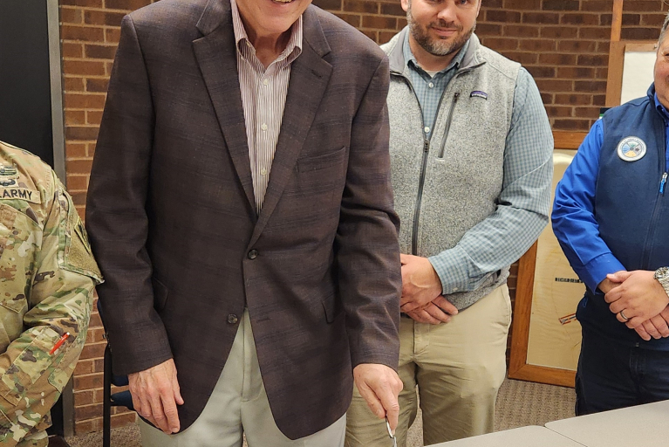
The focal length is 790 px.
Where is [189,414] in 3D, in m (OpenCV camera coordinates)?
(-0.30, 0.39, 1.59)

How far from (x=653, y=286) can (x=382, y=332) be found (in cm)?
81

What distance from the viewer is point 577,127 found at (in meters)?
4.95

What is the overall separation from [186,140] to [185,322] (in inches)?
14.5

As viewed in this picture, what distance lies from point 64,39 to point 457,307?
2.29 m

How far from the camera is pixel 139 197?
157cm

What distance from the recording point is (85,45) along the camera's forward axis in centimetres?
351

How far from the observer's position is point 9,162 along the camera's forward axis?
1464 mm

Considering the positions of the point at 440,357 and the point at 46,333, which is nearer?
the point at 46,333

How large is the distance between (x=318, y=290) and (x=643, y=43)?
2825 millimetres

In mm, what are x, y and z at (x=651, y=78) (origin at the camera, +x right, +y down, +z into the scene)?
(1469, -673, 3850)

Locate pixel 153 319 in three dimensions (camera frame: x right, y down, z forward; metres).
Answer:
(-0.37, 0.19, 1.56)

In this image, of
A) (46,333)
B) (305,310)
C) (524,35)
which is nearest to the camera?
(46,333)

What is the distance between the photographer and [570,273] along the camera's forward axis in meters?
4.44

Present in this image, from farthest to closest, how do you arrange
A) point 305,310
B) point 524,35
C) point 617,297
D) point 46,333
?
point 524,35 → point 617,297 → point 305,310 → point 46,333

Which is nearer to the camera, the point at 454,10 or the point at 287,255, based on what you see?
the point at 287,255

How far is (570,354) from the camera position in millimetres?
4460

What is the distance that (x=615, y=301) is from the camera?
2048 mm

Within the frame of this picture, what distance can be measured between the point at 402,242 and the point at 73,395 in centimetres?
217

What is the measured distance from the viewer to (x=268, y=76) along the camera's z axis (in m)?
1.61

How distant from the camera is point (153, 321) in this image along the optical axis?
5.10 ft

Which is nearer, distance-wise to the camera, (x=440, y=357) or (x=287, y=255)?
(x=287, y=255)

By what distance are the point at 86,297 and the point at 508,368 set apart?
11.6 ft
